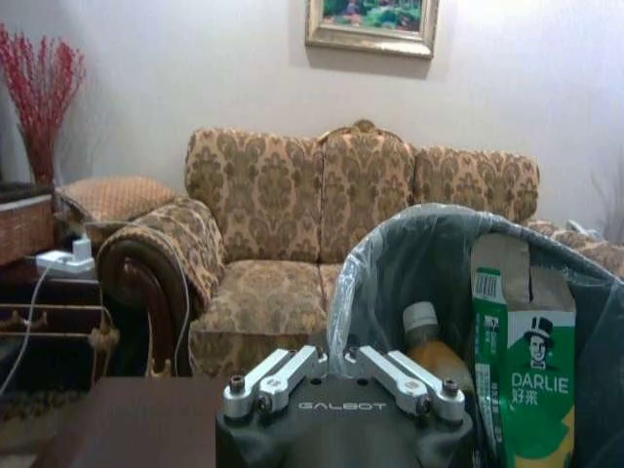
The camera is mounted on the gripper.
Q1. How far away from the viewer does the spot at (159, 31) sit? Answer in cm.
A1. around 185.3cm

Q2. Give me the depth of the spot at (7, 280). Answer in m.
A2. around 1.229m

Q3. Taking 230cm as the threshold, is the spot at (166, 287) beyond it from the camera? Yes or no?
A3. no

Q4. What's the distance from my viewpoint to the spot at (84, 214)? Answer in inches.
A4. around 57.2in

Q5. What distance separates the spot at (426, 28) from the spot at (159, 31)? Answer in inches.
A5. around 63.8in

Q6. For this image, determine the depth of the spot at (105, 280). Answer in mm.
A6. around 1181mm

